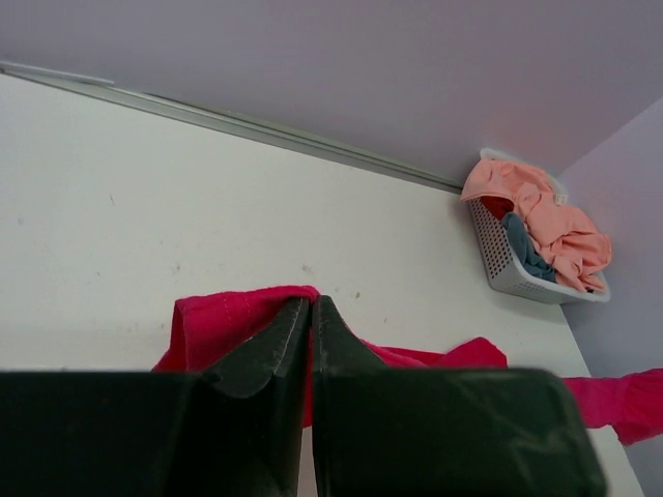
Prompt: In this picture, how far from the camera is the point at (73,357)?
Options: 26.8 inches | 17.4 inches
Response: 17.4 inches

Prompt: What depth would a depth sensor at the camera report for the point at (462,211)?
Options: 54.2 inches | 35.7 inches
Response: 35.7 inches

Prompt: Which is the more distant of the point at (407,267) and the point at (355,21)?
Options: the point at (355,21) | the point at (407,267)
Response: the point at (407,267)

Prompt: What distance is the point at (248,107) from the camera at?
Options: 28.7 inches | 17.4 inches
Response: 28.7 inches

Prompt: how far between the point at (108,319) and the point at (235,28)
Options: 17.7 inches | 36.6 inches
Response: 17.7 inches

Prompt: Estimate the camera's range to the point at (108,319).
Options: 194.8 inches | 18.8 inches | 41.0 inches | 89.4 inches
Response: 18.8 inches

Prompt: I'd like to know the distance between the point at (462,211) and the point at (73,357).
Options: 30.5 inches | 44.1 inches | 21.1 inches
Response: 30.5 inches

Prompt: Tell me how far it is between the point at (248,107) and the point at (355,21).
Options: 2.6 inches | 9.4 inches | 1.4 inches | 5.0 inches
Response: 9.4 inches

